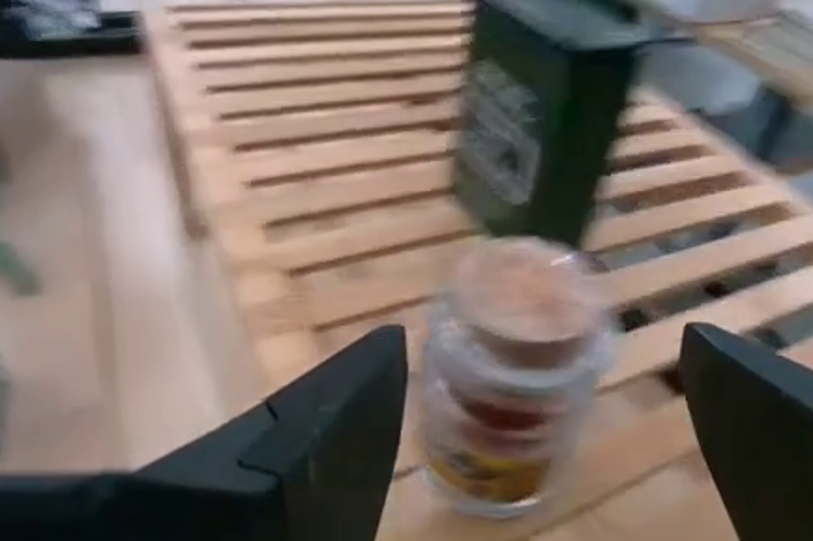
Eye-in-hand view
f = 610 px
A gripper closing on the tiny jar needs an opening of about 1.5 inches.
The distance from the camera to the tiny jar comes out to 4.6 inches.
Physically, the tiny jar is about 2.5 inches in length.
